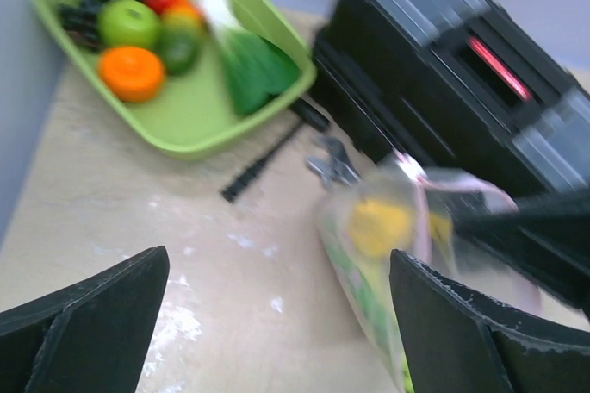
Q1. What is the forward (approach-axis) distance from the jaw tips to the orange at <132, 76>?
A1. About 37.1 centimetres, forward only.

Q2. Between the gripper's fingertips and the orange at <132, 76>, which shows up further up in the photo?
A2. The orange at <132, 76> is further up in the photo.

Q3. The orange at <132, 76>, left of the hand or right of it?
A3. Left, as far as I can tell.

